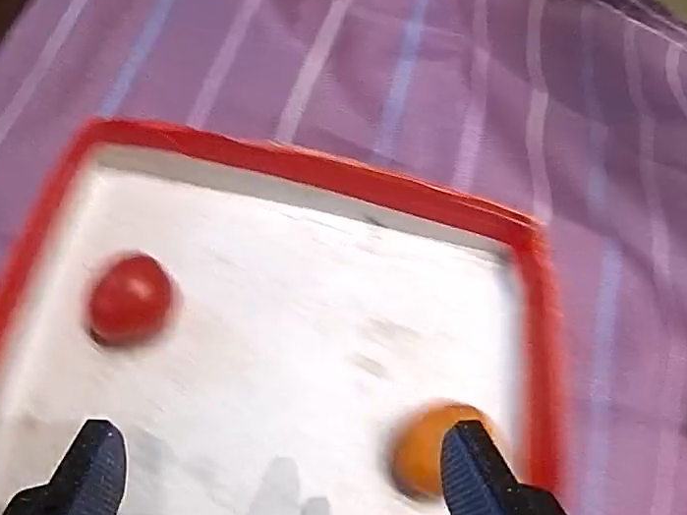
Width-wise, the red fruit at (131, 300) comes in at 3.5 cm.
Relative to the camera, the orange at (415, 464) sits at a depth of 19.1 cm.
